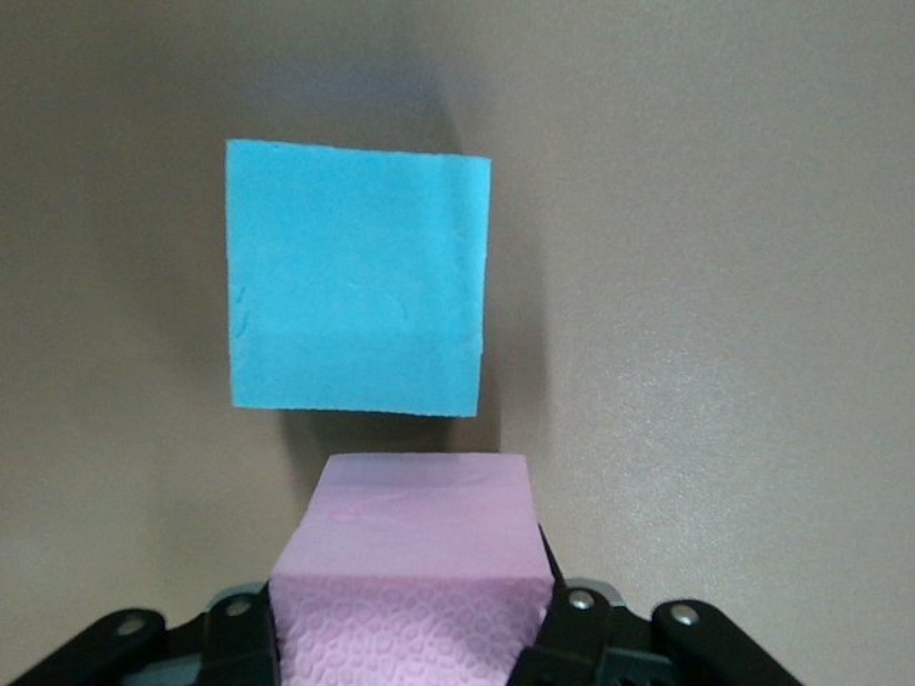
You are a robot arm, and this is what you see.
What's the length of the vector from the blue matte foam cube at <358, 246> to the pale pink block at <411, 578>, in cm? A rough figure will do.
~7 cm
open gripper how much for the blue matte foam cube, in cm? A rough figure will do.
~6 cm
